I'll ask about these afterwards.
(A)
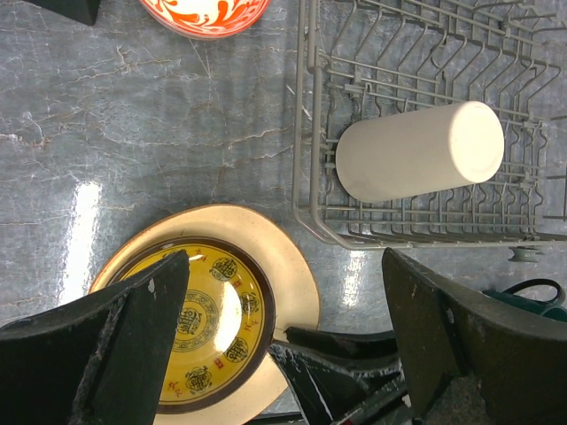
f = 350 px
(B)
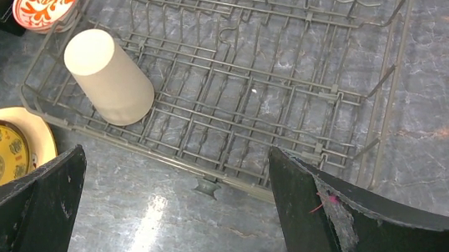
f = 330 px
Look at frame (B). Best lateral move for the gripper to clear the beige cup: right.
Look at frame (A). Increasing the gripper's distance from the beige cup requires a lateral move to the left.
